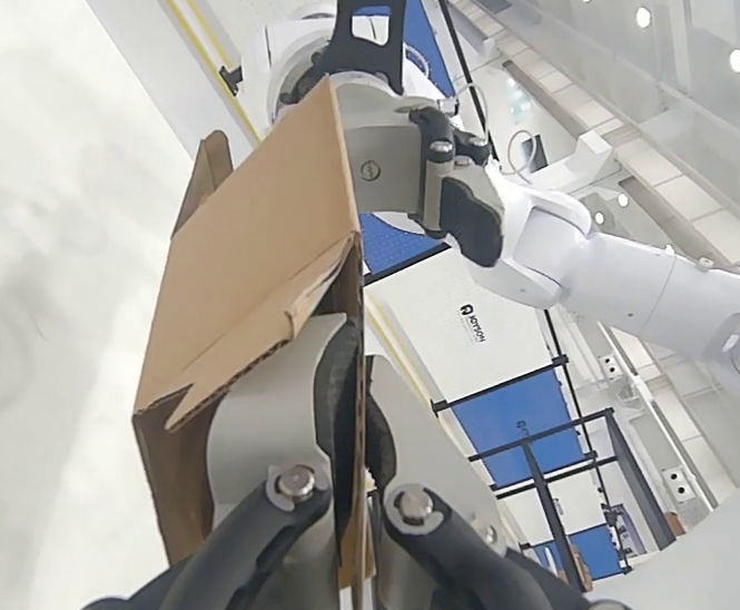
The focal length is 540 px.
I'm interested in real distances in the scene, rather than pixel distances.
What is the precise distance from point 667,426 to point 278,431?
5614mm

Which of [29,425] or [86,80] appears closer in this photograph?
[29,425]

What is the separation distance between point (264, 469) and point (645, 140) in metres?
6.688

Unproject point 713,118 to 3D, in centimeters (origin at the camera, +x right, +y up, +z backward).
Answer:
(314.9, 170.8, -500.5)

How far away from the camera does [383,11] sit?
29.0cm

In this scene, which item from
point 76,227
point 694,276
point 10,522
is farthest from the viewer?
point 694,276

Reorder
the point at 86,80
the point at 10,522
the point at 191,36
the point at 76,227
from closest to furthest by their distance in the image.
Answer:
the point at 10,522, the point at 76,227, the point at 86,80, the point at 191,36

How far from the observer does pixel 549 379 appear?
4.023 metres

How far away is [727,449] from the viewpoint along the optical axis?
4.629m

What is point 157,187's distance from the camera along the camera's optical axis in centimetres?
49.2

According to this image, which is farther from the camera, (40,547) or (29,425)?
(29,425)

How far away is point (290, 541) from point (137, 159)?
1.551 feet

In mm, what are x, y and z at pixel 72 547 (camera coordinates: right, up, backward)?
(-149, -120, -249)

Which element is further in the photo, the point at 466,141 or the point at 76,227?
the point at 76,227

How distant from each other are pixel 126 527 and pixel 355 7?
301mm

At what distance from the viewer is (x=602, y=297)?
1.726ft

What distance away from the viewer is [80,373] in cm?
30.8

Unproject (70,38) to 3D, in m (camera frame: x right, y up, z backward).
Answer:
(-0.248, 0.221, -0.450)

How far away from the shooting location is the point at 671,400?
5.106m

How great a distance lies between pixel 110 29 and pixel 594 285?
6.622ft

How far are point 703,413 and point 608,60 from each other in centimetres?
381.2

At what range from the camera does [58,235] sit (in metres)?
0.340

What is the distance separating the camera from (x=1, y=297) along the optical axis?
277 millimetres
